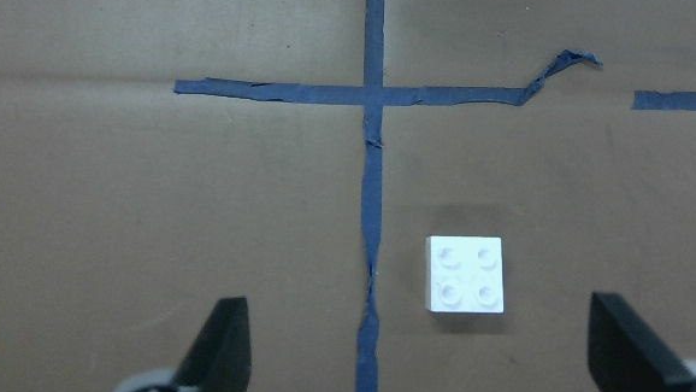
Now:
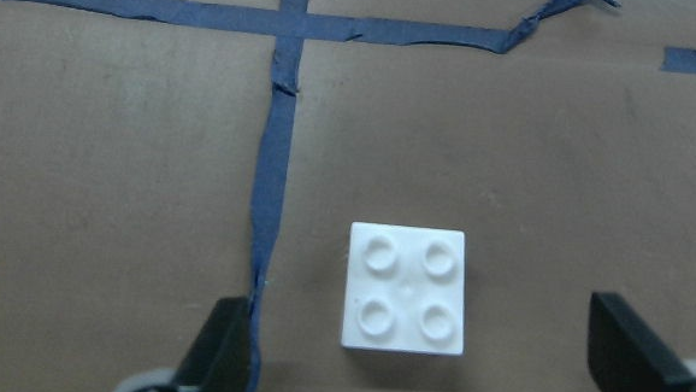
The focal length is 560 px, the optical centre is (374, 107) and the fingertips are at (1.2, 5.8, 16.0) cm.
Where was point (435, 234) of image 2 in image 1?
[482, 241]
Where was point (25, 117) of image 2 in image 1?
[208, 176]
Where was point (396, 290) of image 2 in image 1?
[461, 277]
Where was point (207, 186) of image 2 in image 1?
[332, 214]
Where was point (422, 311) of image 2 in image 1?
[478, 289]
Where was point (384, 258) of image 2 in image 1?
[453, 259]
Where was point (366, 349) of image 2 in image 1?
[446, 312]
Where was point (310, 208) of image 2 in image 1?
[398, 223]
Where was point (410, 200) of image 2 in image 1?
[463, 214]
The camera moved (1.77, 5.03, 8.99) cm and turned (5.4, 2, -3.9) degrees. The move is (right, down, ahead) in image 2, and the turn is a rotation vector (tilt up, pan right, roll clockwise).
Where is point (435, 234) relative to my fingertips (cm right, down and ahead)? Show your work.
Same point in image 1: (482, 241)
Lens distortion: small
Corrected for the turn = (482, 241) rotated by (-5.4, -2, 3.9) degrees = (453, 304)
Disparity in y = 304 - 234 = 70 px
Pixels from centre = 304 - 107 = 197 px
Depth = (focal length * move down - pixels from centre * move ahead) / disparity = (560 * 5.03 - 197 * 8.99) / 70 = (2816.8 - 1771.03) / 70 = 1045.77 / 70 = 14.9 cm
Right of the camera = (x - centre x) * depth / focal length = (435 - 374) * 14.9 / 560 = 1.6 cm
Down from the camera = (y - centre y) * depth / focal length = (234 - 107) * 14.9 / 560 = 3.4 cm
Offset = (right, down, depth) - fingertips = (1.6, 3.4, 14.9) - (1.2, 5.8, 16.0) = (0.4, -2.4, -1.1) cm
Between the fingers? no
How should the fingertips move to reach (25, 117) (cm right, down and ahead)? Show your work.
Same point in image 1: (208, 176)
Lens distortion: small
Corrected for the turn = (208, 176) rotated by (-5.4, -2, 3.9) degrees = (177, 219)
Disparity in x = 177 - 25 = 152 px
Pixels from centre = 177 - 374 = -197 px
Depth = (focal length * move right - pixels from centre * move ahead) / disparity = (560 * 1.77 - (-197) * 8.99) / 152 = (991.2 - (-1771.03)) / 152 = 2762.23 / 152 = 18.2 cm
Right of the camera = (x - centre x) * depth / focal length = (25 - 374) * 18.2 / 560 = -11.3 cm
Down from the camera = (y - centre y) * depth / focal length = (117 - 107) * 18.2 / 560 = 0.3 cm
Offset = (right, down, depth) - fingertips = (-11.3, 0.3, 18.2) - (1.2, 5.8, 16.0) = (-12.5, -5.5, 2.2) cm
Between the fingers? no
